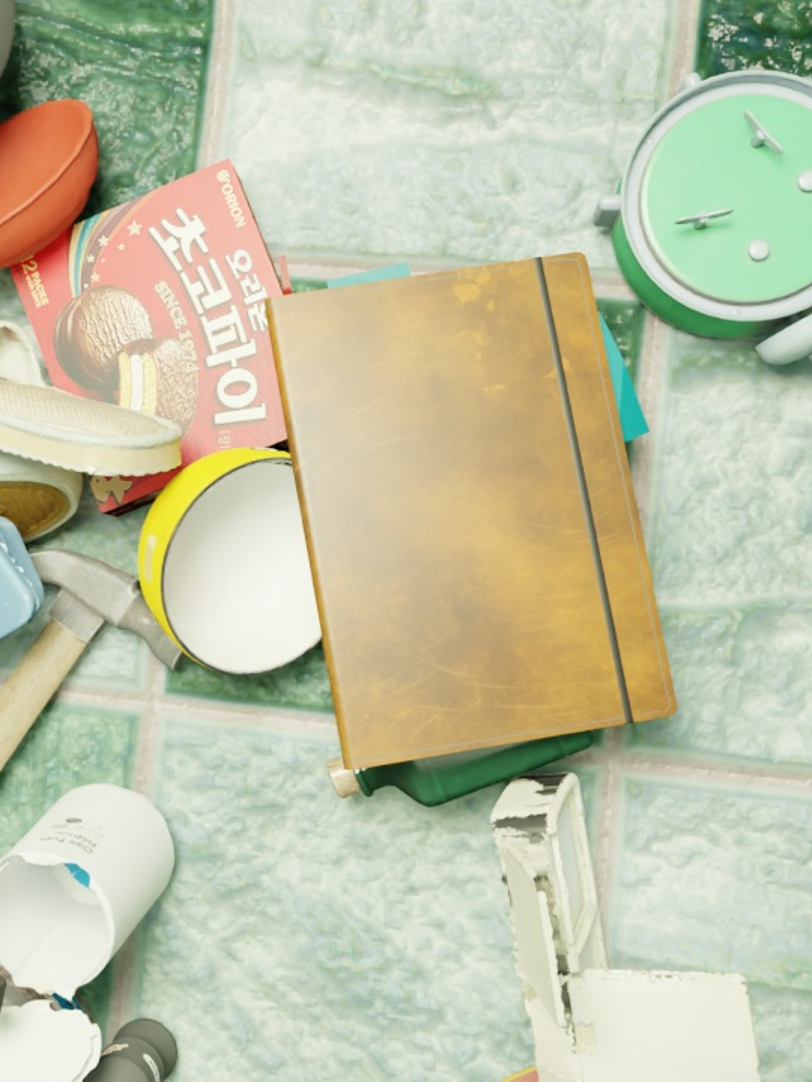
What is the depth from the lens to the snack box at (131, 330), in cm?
75.4
